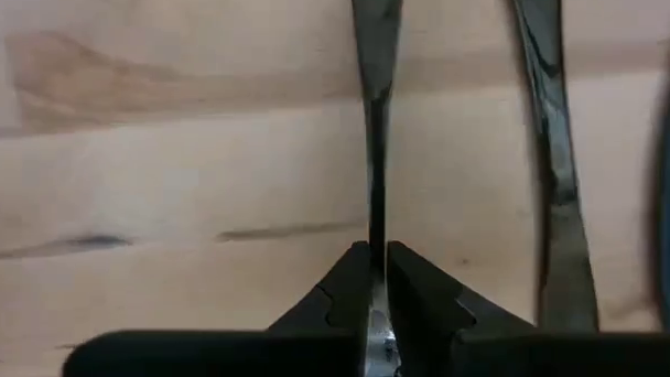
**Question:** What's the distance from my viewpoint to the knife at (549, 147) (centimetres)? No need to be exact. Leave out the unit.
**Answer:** 12

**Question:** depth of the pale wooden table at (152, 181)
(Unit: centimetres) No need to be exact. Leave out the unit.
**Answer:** 13

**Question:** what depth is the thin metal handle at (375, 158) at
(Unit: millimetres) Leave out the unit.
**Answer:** 121

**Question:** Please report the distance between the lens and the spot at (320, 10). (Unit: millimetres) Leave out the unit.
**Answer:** 117

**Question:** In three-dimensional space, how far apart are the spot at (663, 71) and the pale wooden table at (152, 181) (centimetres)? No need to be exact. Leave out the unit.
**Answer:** 17

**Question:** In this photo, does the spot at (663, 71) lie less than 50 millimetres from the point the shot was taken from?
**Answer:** No.

